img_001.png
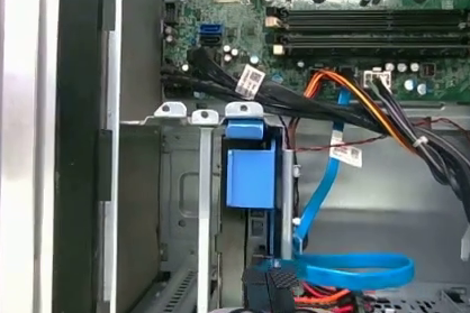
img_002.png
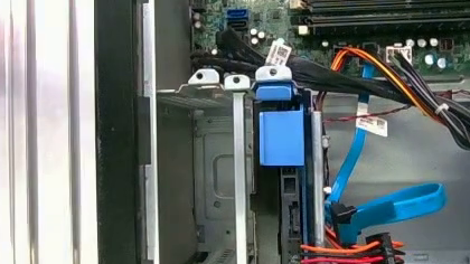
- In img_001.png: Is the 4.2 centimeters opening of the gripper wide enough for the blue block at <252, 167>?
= Yes
